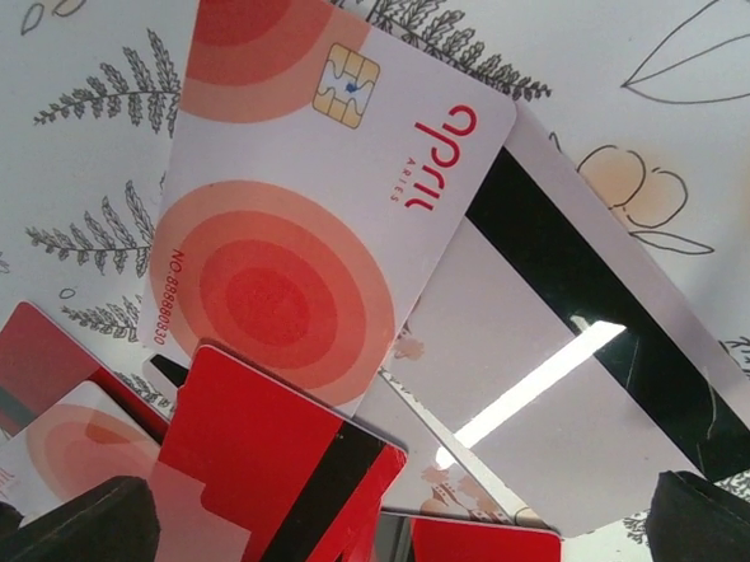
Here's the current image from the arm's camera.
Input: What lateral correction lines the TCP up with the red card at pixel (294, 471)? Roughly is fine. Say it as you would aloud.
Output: left by twenty-seven millimetres
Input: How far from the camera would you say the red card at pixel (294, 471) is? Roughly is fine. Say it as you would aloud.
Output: one hundred thirty-two millimetres
